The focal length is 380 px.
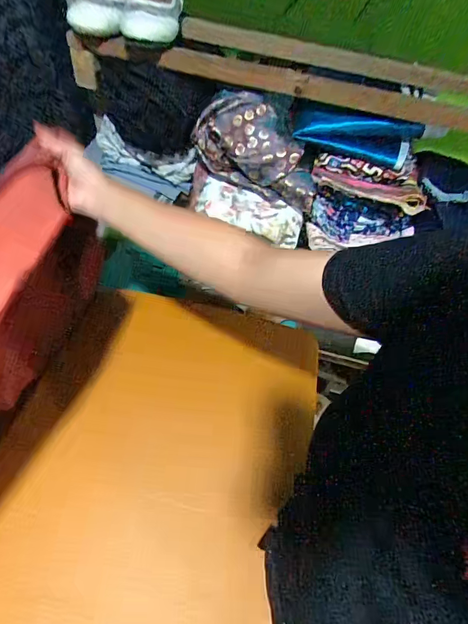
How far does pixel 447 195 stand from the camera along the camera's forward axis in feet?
2.236

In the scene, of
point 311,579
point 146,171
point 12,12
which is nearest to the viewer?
point 311,579

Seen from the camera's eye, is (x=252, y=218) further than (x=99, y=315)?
No

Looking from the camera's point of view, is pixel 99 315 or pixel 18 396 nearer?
pixel 18 396

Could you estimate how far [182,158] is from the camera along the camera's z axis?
721mm

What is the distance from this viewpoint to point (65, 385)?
738 mm

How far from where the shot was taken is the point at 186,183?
2.475 feet

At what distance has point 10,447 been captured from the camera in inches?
26.02

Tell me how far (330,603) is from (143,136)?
77.4 cm

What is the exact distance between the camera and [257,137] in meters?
0.617

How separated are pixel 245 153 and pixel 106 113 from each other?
0.942ft

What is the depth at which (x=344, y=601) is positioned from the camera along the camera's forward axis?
17.51 inches

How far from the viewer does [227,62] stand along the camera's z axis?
1.899 ft

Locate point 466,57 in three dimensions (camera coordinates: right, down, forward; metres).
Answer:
(0.418, -0.459, 0.680)

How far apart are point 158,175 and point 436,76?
545 millimetres

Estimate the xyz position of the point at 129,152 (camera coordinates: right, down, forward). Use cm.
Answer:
(-20.3, -31.0, 73.4)

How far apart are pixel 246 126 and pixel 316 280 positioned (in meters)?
0.388

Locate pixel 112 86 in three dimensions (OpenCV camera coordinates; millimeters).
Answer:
(-209, -387, 648)

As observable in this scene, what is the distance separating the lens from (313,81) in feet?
1.919

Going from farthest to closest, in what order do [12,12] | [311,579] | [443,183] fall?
[443,183], [12,12], [311,579]

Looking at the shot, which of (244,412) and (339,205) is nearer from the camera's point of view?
(339,205)

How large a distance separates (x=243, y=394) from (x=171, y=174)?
467mm

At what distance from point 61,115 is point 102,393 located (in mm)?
551
